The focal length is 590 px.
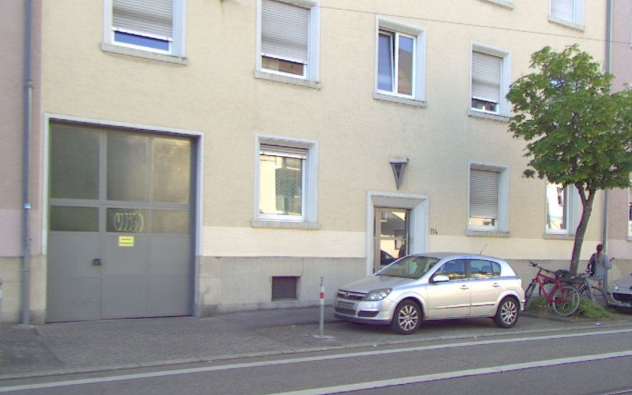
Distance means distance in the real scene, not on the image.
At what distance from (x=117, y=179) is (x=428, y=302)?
6.49 metres

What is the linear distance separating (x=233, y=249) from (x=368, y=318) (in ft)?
12.0

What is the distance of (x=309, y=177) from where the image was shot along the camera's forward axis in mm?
13873

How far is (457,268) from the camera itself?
42.8 feet

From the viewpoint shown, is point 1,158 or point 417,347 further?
point 1,158

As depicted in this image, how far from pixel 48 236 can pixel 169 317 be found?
2.80m

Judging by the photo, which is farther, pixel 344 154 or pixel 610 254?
pixel 610 254

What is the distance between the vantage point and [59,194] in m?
11.0

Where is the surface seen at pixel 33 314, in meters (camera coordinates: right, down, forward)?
(-5.15, 2.04, 10.35)

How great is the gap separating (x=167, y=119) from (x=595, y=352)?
8.71 m

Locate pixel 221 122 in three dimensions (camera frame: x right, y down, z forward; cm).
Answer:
(-205, -155, 1271)

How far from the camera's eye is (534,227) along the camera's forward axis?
59.4 ft

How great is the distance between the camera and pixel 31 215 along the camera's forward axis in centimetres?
1051

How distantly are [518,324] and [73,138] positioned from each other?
376 inches

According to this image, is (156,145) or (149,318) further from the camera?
(156,145)

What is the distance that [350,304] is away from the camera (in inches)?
418

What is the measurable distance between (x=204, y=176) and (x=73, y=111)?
2827mm

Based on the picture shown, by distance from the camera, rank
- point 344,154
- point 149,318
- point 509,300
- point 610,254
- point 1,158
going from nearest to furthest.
point 1,158 → point 149,318 → point 509,300 → point 344,154 → point 610,254

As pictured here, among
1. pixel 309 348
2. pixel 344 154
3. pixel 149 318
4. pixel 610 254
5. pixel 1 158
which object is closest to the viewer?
pixel 309 348

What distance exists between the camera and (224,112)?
41.8 feet

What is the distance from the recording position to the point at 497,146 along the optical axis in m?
17.4

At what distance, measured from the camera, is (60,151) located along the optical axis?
438 inches

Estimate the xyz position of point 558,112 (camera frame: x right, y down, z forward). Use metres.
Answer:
(5.18, -1.73, 13.08)
